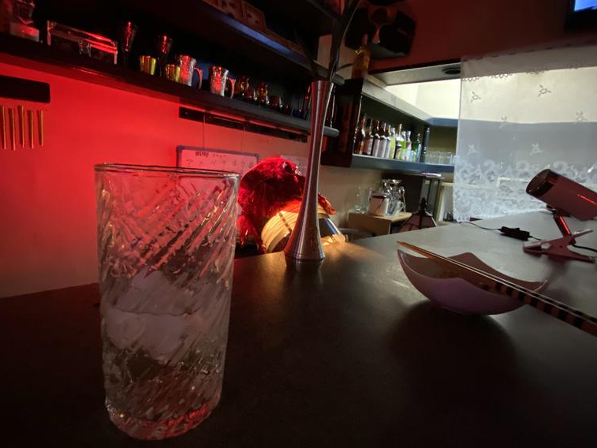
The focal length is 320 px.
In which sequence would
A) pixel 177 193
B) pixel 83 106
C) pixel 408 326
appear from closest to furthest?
pixel 177 193 → pixel 408 326 → pixel 83 106

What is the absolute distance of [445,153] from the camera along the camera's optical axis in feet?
12.5

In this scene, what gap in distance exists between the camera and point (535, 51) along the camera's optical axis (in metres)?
2.17

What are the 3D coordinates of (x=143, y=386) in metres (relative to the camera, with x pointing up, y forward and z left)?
(-0.10, 0.20, 0.10)

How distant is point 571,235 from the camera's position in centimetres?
97

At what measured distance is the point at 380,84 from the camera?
9.45 feet

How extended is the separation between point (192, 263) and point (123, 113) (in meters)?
1.35

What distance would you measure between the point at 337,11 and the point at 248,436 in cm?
207

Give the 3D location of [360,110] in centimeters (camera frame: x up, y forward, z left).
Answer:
(90, 258, -49)

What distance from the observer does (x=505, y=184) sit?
2510mm

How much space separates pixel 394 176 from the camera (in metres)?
3.49

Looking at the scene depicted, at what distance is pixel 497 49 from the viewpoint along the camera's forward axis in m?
2.27

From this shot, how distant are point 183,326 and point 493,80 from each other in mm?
2783

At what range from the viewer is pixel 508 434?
241 millimetres

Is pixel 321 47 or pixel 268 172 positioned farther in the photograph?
pixel 321 47

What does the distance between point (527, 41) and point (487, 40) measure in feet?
0.75

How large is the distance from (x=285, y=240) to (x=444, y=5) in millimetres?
2495

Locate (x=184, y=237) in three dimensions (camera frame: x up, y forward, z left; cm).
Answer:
(-1, 22, 8)

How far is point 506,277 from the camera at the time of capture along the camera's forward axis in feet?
1.66

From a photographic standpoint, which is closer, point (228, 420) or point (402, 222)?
point (228, 420)

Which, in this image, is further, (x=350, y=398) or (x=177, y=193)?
(x=350, y=398)

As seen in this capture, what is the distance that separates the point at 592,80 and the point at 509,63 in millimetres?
468

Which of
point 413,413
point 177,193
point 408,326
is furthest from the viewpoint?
point 408,326
